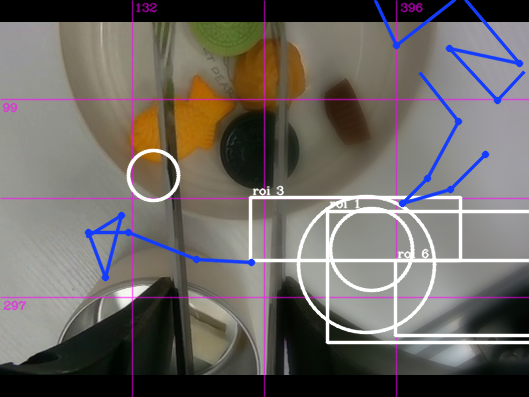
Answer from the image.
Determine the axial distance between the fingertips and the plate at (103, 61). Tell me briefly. 135mm.
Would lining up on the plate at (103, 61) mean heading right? no
